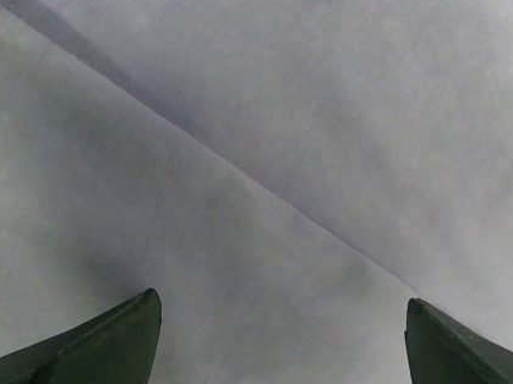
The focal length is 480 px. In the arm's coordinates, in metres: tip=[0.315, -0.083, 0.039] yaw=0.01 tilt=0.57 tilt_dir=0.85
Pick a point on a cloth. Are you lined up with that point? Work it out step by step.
Cloth: at (298, 143)
Where the gripper would land: (253, 265)
Gap right in the picture ~ 0.016 m
Gap up in the picture ~ 0.044 m
Picture right, in the arm's axes = (cos(yaw), sin(yaw)) = (cos(0.01), sin(0.01)) = (1.000, 0.010)
Picture up, in the arm's axes = (-sin(yaw), cos(yaw)) = (-0.010, 1.000)
Move = gap right * picture right + gap up * picture up = 0.016 * (1.000, 0.010) + 0.044 * (-0.010, 1.000) = (0.016, 0.044) m
Goal = tip + move = (0.315, -0.083) + (0.016, 0.044) = (0.331, -0.039) m
Length of the move = sqrt(0.016**2 + 0.044**2) = 0.047 m
Lined up (within 0.02 m)? 0.047 >= 0.02, so no
